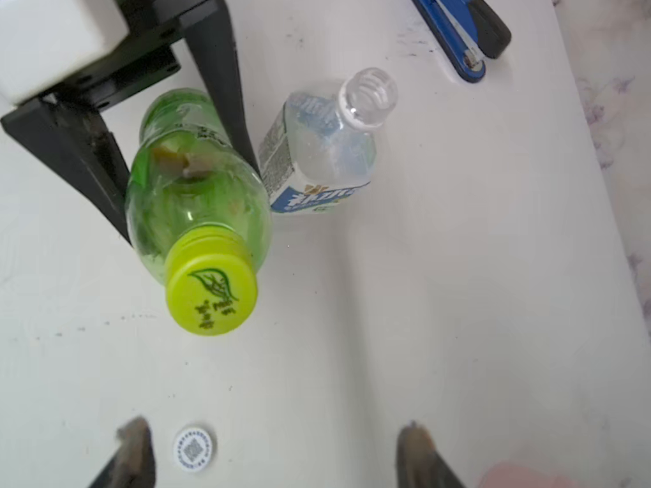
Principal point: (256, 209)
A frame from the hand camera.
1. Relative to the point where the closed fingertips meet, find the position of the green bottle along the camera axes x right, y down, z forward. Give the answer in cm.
(-2.7, -5.4, 6.7)
